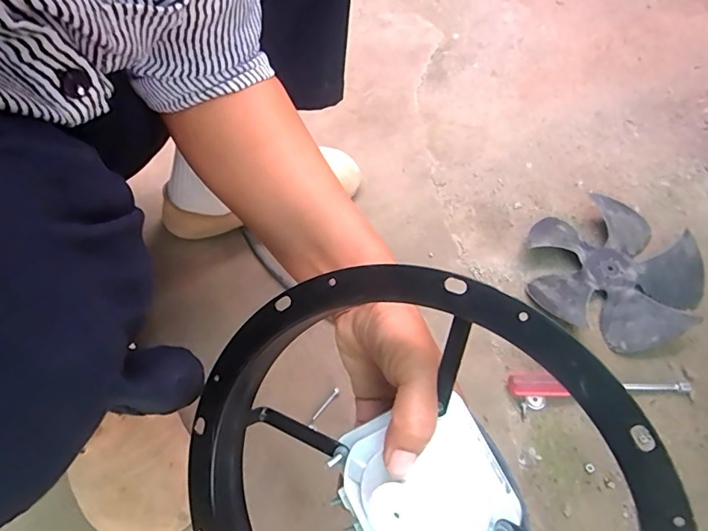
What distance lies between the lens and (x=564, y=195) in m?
0.606

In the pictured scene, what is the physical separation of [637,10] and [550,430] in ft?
2.513

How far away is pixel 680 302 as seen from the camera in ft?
1.637

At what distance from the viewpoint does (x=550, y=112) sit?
67.7 cm

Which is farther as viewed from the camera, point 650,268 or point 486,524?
point 650,268

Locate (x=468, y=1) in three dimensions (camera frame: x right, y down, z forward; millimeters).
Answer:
(211, -486, 856)

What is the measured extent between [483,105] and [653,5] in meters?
0.400

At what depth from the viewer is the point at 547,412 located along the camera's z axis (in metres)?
0.463

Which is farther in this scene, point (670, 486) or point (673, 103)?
point (673, 103)

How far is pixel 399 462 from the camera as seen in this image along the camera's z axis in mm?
235

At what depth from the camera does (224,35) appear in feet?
0.930

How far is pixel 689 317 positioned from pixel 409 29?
63.0cm

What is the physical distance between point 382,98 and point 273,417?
1.840 feet

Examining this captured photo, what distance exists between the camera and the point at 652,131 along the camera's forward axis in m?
0.649

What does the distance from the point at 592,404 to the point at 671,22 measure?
34.10 inches

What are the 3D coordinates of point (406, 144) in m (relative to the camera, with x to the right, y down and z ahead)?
(0.076, -0.173, 0.667)

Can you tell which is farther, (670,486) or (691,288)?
(691,288)

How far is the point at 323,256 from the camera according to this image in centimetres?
30.5

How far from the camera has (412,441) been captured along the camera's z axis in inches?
9.10

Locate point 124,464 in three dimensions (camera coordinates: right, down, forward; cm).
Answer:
(-20.2, 17.6, 41.9)

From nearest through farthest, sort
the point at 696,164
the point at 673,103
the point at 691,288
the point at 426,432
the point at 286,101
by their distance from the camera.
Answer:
the point at 426,432, the point at 286,101, the point at 691,288, the point at 696,164, the point at 673,103

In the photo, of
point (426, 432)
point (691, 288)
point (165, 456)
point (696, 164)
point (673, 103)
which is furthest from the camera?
point (673, 103)

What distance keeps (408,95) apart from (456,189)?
0.197 meters
